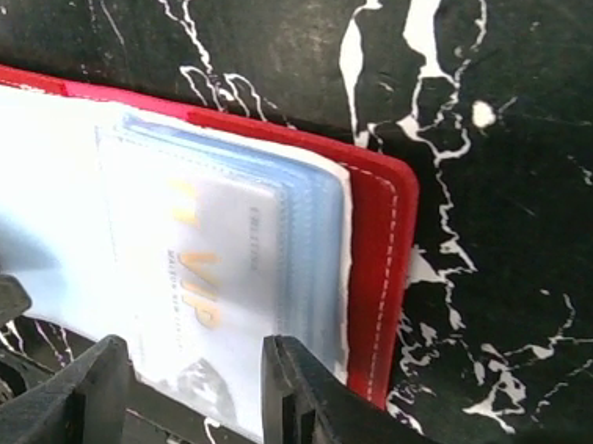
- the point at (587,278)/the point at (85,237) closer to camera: point at (587,278)
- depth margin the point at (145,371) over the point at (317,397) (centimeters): 10.3
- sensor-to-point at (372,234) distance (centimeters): 13.3
